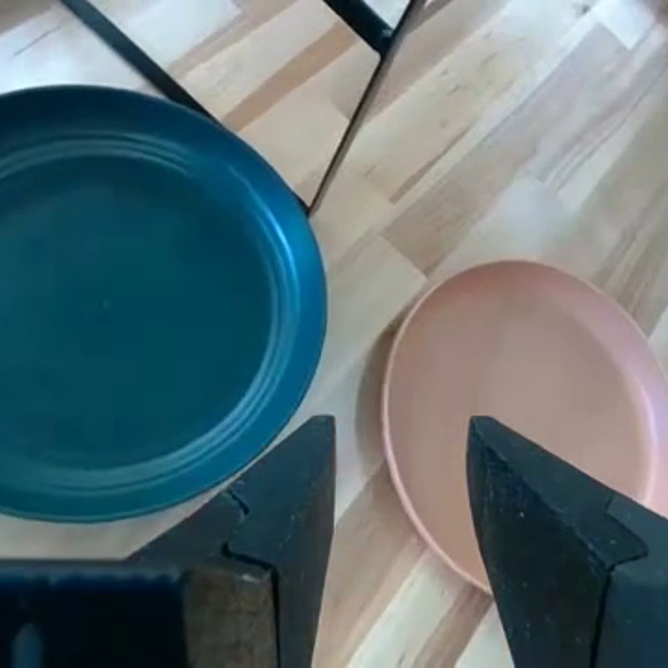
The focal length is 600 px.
fingertips to the slate plate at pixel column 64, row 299, forward component along the gripper's pointing direction only? Around 16.5 cm to go.
Measure the sideways offset of the slate plate from the jaws. 14.3 cm left, approximately.
